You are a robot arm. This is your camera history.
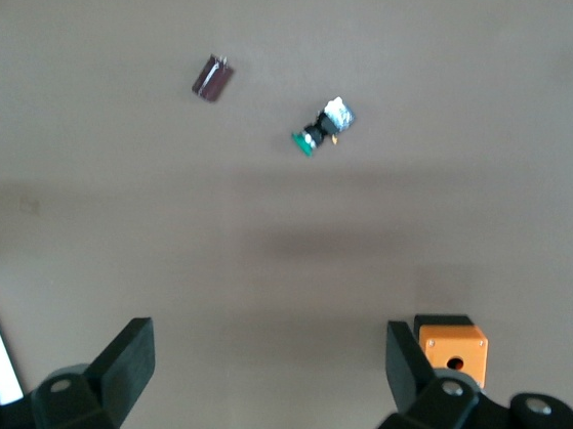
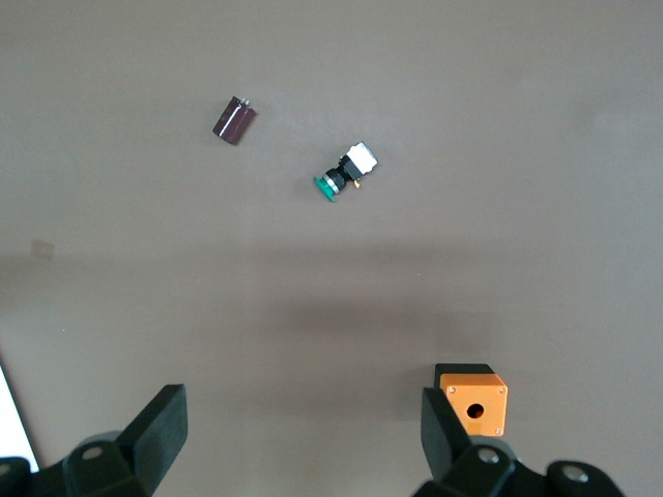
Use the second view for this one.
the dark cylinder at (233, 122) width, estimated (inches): 1.3
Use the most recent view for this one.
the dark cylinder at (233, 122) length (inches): 2.1
